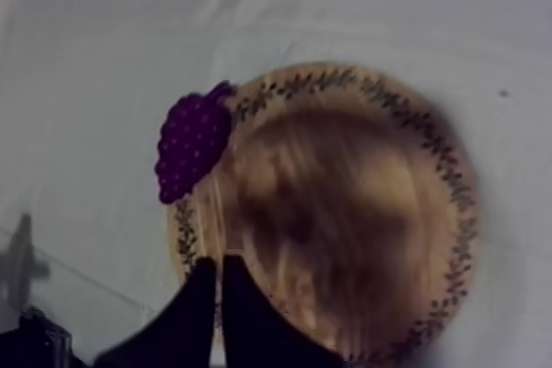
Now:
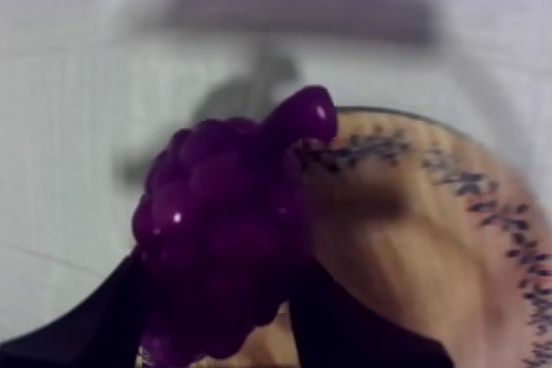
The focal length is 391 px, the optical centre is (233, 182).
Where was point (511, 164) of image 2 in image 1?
[422, 93]
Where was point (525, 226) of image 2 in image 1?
[431, 128]
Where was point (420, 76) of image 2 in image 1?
[366, 45]
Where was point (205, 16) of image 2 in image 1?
[258, 13]
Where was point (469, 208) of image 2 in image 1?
[393, 114]
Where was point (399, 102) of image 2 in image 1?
[353, 58]
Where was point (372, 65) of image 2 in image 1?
[340, 39]
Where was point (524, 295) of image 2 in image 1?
[438, 178]
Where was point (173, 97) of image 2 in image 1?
[236, 52]
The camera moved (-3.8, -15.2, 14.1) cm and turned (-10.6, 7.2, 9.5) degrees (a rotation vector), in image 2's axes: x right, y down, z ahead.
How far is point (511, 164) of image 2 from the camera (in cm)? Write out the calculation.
Same point in image 1: (422, 93)
Lens distortion: too large to triangulate
Estimated depth ≈ 17.0 cm
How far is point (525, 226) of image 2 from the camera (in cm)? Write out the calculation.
Same point in image 1: (431, 128)
Lens distortion: too large to triangulate
Estimated depth ≈ 16.5 cm
